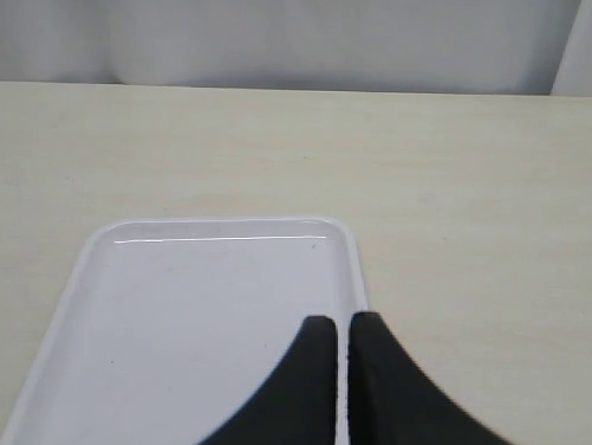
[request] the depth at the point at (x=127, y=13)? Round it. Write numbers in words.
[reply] sixty-six centimetres
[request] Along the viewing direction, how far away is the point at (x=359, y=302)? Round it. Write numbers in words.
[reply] thirty-nine centimetres
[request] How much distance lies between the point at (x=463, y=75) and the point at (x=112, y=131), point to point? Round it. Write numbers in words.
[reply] forty-one centimetres
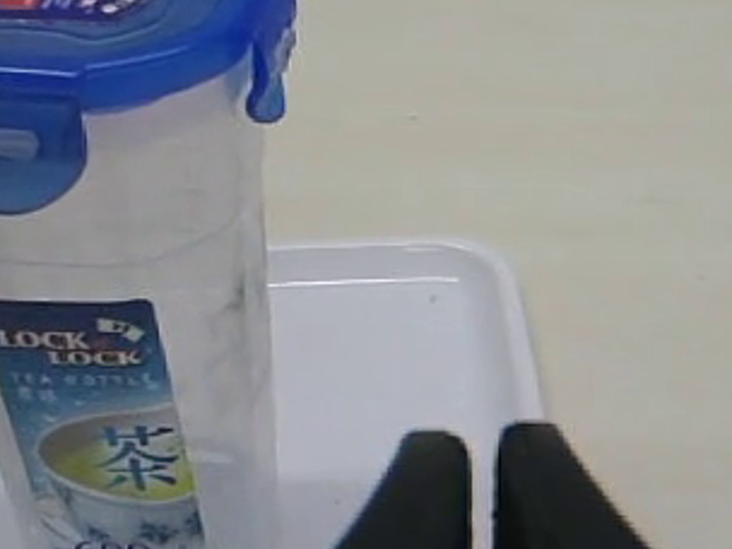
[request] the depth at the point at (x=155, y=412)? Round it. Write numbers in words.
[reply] twenty-eight centimetres
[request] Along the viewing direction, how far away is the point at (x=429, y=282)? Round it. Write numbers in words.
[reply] forty-five centimetres
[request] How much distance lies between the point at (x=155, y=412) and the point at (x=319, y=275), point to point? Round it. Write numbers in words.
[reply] eighteen centimetres
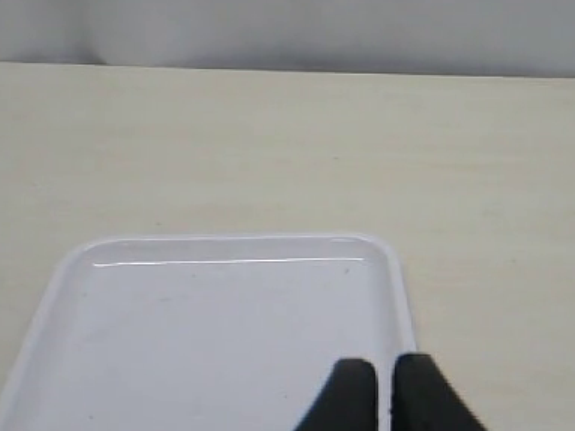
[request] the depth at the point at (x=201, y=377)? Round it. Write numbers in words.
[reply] thirty-eight centimetres
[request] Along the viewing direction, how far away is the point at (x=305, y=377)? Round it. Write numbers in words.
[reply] thirty-eight centimetres
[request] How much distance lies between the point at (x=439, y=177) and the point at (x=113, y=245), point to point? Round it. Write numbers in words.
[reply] twenty-three centimetres
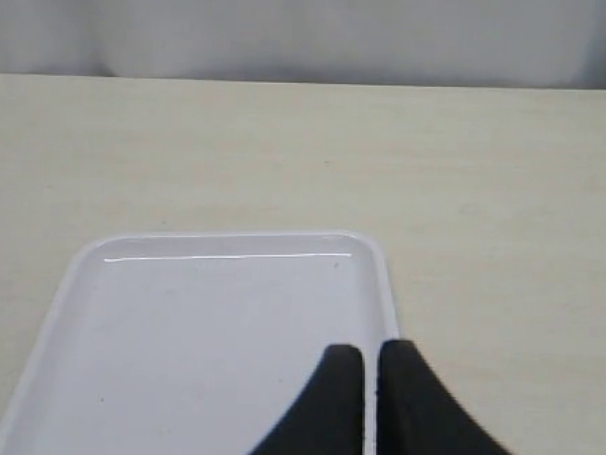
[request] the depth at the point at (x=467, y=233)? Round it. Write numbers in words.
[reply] forty-eight centimetres
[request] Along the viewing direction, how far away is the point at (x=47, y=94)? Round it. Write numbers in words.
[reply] sixty-seven centimetres
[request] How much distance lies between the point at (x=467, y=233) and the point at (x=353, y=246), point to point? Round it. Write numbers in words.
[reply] nine centimetres
